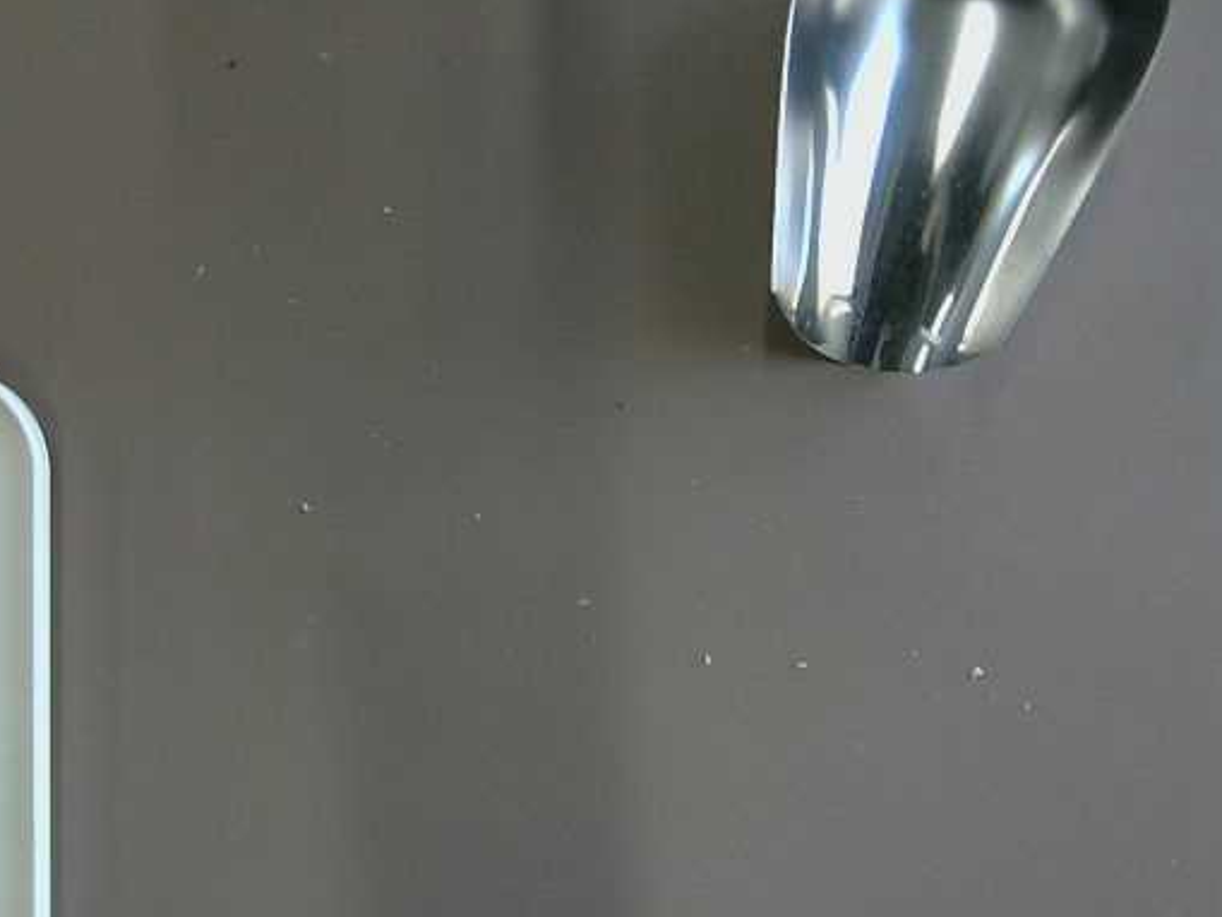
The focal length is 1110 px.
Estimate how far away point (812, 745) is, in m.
0.344
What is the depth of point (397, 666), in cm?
36.0
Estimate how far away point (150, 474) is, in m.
0.368
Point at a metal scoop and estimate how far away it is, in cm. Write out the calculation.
Pixel: (968, 130)
Edges: (776, 133), (1108, 162)
Size in the image = sqrt((1108 - 776)**2 + (162 - 133)**2) = 333 px
Physical size ~ 8.9 cm
Depth = focal length * physical size / size in the image = 1110 * 8.9 / 333 = 29.7 cm
